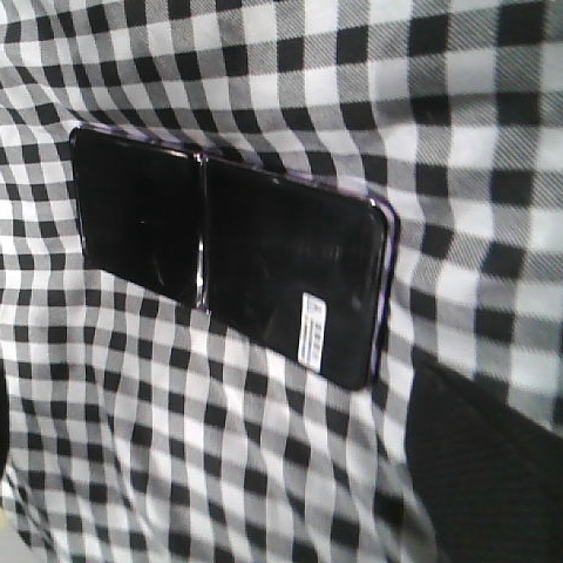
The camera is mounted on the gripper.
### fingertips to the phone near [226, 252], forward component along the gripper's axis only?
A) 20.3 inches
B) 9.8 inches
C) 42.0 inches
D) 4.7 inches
D

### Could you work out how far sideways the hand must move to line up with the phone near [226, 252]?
right: 0.4 inches

